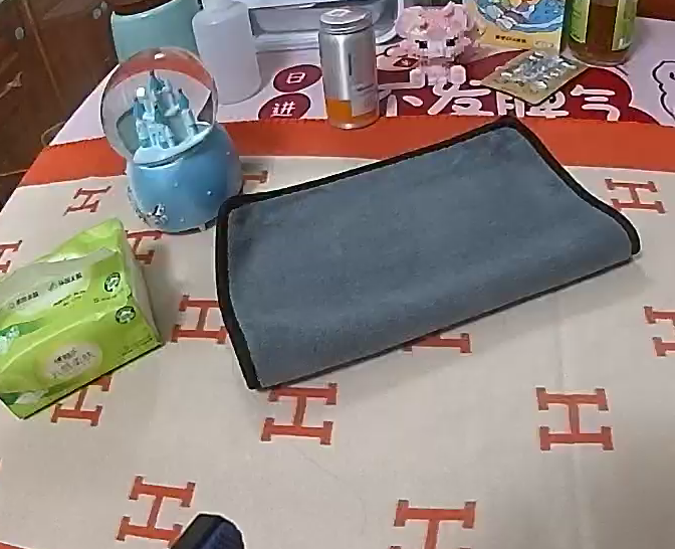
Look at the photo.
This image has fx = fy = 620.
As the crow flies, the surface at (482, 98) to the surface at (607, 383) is 354 millimeters.
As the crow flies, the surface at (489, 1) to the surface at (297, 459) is 551 millimeters.
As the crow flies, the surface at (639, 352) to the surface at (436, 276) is 149 millimeters.
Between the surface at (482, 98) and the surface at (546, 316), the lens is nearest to the surface at (546, 316).
